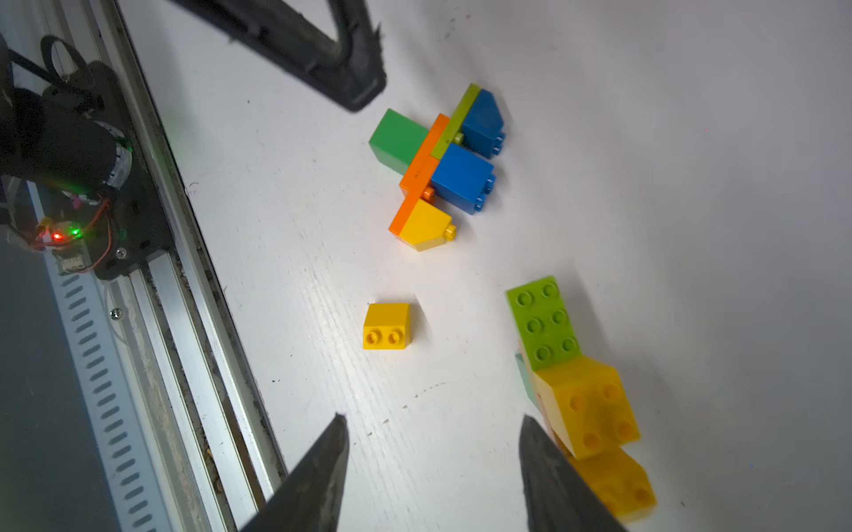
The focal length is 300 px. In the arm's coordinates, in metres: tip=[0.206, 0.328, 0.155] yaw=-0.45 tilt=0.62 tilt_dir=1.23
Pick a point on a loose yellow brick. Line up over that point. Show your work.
Loose yellow brick: at (386, 326)
Going straight down, the gripper lands at: (441, 361)
Gap right in the image: about -0.040 m
Gap up in the image: about 0.025 m
Image right, in the arm's axes = (cos(yaw), sin(yaw)) = (cos(-0.45), sin(-0.45)) = (0.900, -0.435)
Image up, in the arm's axes = (-sin(yaw), cos(yaw)) = (0.435, 0.900)
Move = gap right * image right + gap up * image up = -0.040 * (0.900, -0.435) + 0.025 * (0.435, 0.900) = (-0.025, 0.040) m
New position = tip + move = (0.206, 0.328) + (-0.025, 0.040) = (0.181, 0.368) m
Distance to move = sqrt((-0.025)^2 + 0.040^2) = 0.047 m
Lined up already (within 0.02 m)? 0.047 >= 0.02, so no
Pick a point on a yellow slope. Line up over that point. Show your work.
Yellow slope: at (424, 225)
Going straight down, the gripper lands at: (441, 361)
Gap right in the image: about -0.013 m
Gap up in the image: about 0.096 m
Image right, in the arm's axes = (cos(yaw), sin(yaw)) = (cos(-0.45), sin(-0.45)) = (0.900, -0.435)
Image up, in the arm's axes = (-sin(yaw), cos(yaw)) = (0.435, 0.900)
Move = gap right * image right + gap up * image up = -0.013 * (0.900, -0.435) + 0.096 * (0.435, 0.900) = (0.030, 0.092) m
New position = tip + move = (0.206, 0.328) + (0.030, 0.092) = (0.236, 0.420) m
Distance to move = sqrt(0.030^2 + 0.092^2) = 0.097 m
Lined up already (within 0.02 m)? 0.097 >= 0.02, so no
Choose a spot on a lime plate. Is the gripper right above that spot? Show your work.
Lime plate: at (543, 322)
Going straight down, the gripper lands at: (441, 361)
Gap right in the image: about 0.064 m
Gap up in the image: about 0.031 m
Image right, in the arm's axes = (cos(yaw), sin(yaw)) = (cos(-0.45), sin(-0.45)) = (0.900, -0.435)
Image up, in the arm's axes = (-sin(yaw), cos(yaw)) = (0.435, 0.900)
Move = gap right * image right + gap up * image up = 0.064 * (0.900, -0.435) + 0.031 * (0.435, 0.900) = (0.071, 0.000) m
New position = tip + move = (0.206, 0.328) + (0.071, 0.000) = (0.277, 0.328) m
Distance to move = sqrt(0.071^2 + 0.000^2) = 0.071 m
Lined up (within 0.02 m)? 0.071 >= 0.02, so no
